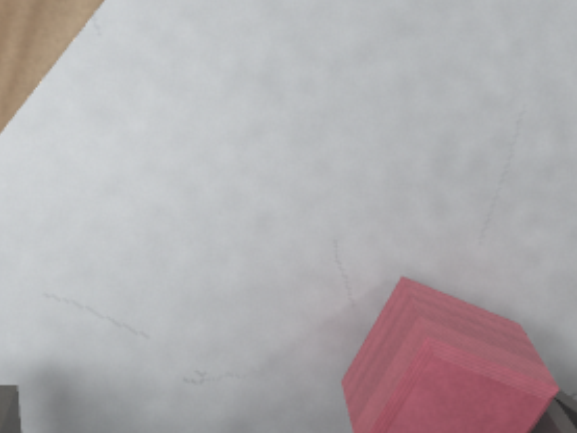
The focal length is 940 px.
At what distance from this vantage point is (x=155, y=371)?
0.138 metres

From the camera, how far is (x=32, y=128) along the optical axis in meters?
0.121

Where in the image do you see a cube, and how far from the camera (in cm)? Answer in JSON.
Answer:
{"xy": [444, 388], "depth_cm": 12.0}

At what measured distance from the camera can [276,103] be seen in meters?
0.123

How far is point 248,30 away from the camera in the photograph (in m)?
0.119

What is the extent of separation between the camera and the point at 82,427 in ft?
0.462

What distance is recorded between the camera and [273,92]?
0.122 m

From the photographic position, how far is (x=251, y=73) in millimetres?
121
